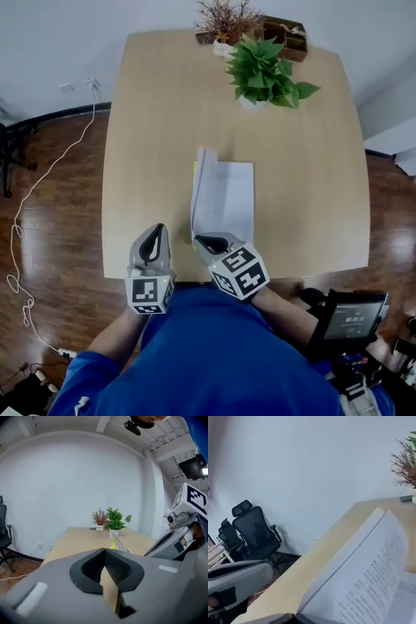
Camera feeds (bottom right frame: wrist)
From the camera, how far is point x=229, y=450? Approximately 153.5 cm
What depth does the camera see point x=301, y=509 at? Approximately 132.0 cm
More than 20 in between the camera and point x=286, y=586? No
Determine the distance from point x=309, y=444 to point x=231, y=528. Approximately 221.5 cm
